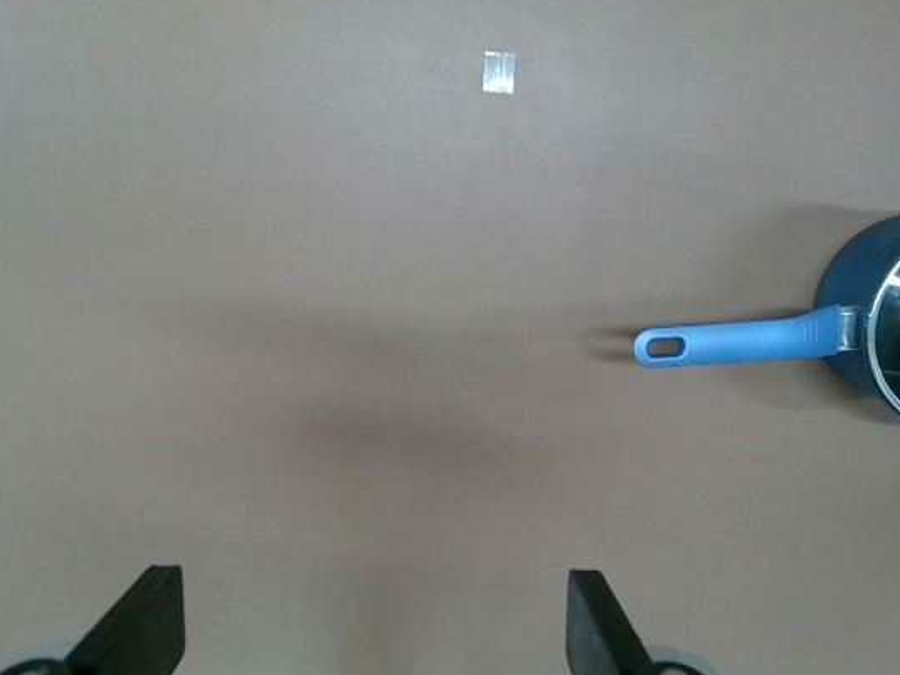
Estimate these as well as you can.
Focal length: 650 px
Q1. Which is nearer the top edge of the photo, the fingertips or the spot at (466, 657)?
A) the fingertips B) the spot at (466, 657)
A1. A

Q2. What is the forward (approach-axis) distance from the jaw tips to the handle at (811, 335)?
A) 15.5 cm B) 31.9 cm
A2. B

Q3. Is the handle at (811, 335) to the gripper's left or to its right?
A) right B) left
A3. A

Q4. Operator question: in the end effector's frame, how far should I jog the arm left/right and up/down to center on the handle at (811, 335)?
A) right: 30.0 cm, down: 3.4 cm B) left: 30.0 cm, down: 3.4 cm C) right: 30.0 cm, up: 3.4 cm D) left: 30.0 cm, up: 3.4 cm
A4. C

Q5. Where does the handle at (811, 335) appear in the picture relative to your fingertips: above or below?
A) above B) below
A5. A

